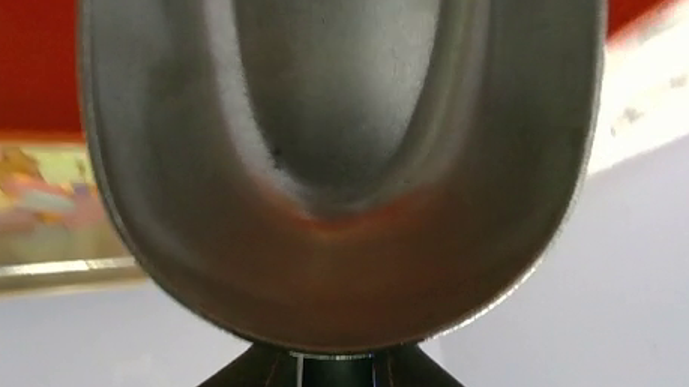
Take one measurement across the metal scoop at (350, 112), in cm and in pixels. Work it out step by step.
Physical size ≈ 7.7 cm
Edge pixels: (84, 112), (593, 112)
Apparent size = 593 − 84 = 509 px
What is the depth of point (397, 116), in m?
0.116
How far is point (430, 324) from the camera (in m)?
0.104
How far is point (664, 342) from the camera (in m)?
0.502
